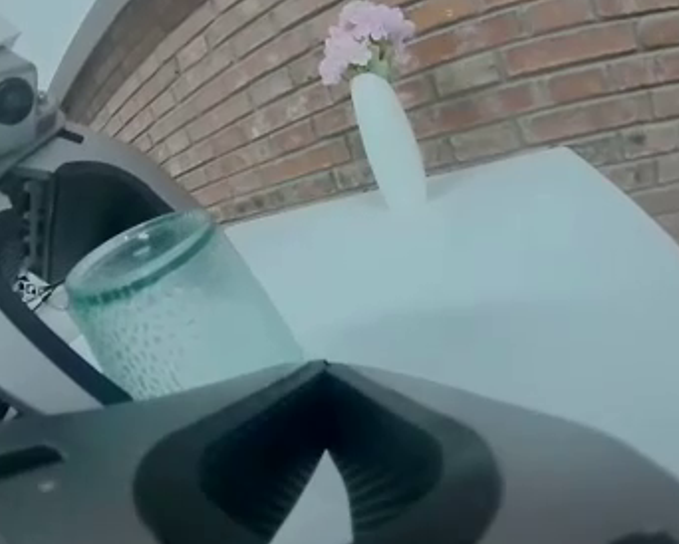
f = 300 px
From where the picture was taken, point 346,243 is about 16.5 in away.
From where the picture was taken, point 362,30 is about 12.0 in away.
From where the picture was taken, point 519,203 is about 12.5 in away.
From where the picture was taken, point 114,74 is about 26.1 in away.
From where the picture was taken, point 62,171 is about 3.5 in away.
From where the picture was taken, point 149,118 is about 27.8 in away.
